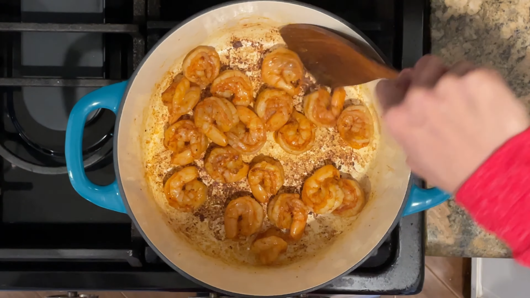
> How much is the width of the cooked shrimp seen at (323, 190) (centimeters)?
roughly 4.2 cm
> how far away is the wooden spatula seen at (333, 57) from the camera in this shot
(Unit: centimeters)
roughly 47.2 cm
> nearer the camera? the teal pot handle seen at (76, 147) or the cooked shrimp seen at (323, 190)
the teal pot handle
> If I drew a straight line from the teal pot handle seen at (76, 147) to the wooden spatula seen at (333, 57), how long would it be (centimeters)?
roughly 24.5 cm
